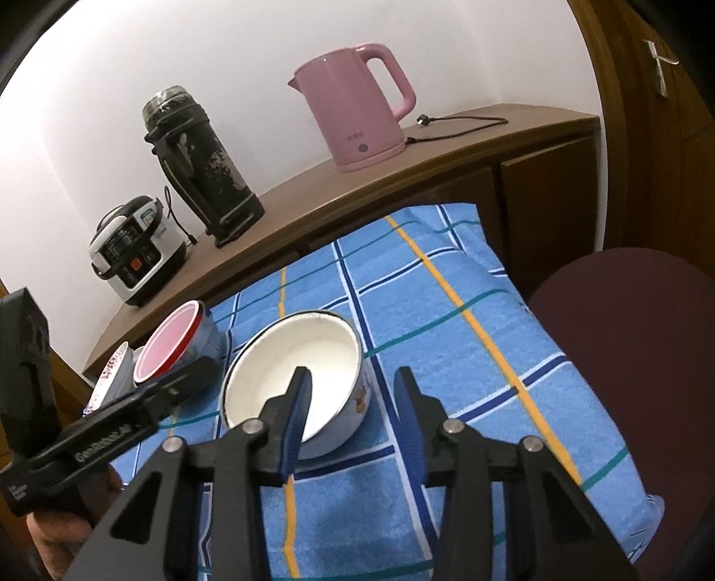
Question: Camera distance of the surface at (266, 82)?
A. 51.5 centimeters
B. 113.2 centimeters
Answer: A

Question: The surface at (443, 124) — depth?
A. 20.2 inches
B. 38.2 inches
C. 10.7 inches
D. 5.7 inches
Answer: A

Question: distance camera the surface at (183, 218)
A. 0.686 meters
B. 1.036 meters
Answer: A

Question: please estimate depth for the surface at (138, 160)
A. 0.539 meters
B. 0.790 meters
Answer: A

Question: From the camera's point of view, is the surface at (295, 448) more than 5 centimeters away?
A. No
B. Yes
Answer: B

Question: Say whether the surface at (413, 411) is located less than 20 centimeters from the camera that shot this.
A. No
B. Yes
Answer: B

